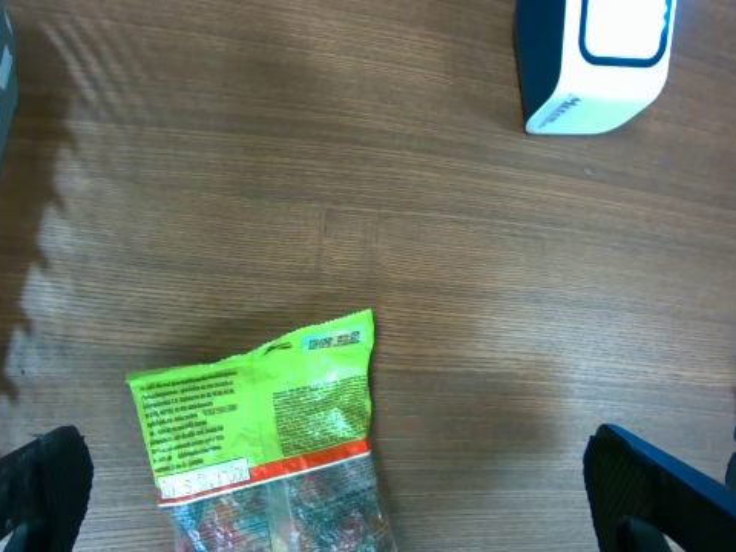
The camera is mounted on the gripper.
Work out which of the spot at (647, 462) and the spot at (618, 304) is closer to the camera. That's the spot at (647, 462).
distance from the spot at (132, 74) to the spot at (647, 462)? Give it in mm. Roughly 335 millimetres in a straight line.
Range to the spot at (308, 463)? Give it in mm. 278 millimetres from the camera.
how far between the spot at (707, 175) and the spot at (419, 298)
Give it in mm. It's about 295 millimetres.
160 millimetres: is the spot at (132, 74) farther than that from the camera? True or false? True
